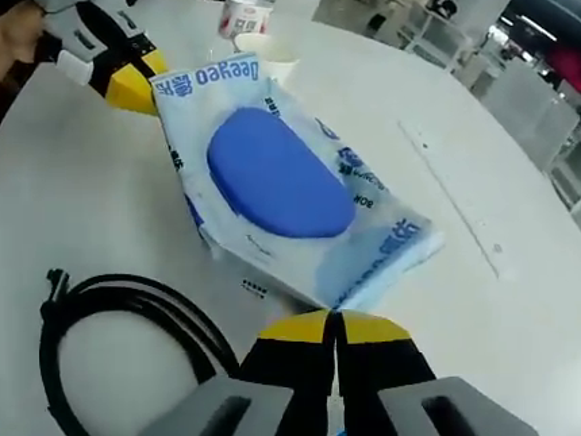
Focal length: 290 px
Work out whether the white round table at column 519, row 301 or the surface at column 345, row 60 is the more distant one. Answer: The surface at column 345, row 60
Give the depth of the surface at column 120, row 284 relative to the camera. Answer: Roughly 17 cm
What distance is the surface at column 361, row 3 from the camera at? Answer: Roughly 353 cm
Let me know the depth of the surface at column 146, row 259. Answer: Roughly 19 cm
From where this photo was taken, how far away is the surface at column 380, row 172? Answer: Roughly 33 cm
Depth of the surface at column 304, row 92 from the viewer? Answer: Roughly 38 cm
